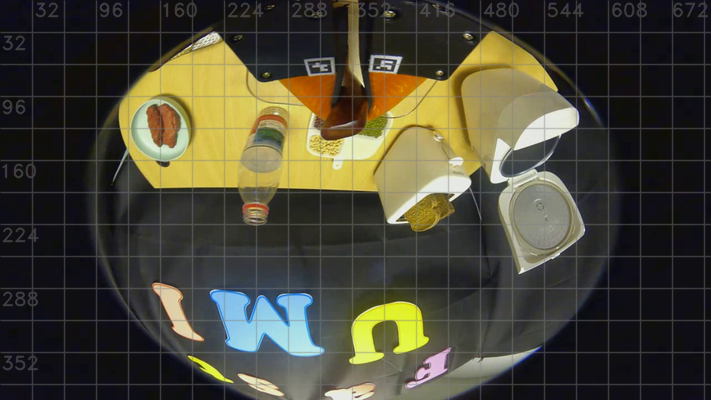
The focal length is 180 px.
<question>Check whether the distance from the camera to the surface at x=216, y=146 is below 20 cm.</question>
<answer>No</answer>
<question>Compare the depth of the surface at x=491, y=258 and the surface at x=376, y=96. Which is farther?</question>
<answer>The surface at x=491, y=258 sits farther back.</answer>
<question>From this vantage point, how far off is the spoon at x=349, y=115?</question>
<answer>I'd say 9.4 cm.</answer>
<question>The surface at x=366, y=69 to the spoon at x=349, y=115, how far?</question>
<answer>Roughly 3.3 cm in a straight line.</answer>
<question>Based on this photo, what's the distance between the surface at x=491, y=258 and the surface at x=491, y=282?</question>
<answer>They're about 13.9 cm apart.</answer>
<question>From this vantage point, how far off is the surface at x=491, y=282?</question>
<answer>54.9 cm or so.</answer>
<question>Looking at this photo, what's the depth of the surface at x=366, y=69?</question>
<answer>Around 7.0 cm.</answer>
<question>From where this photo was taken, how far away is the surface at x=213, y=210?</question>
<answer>About 46.5 cm.</answer>
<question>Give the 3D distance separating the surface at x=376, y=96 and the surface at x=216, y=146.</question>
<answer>roughly 37.7 cm</answer>
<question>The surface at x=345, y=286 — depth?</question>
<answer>51.0 cm or so.</answer>
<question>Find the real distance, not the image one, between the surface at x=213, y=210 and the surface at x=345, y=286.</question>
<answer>About 52.5 cm.</answer>
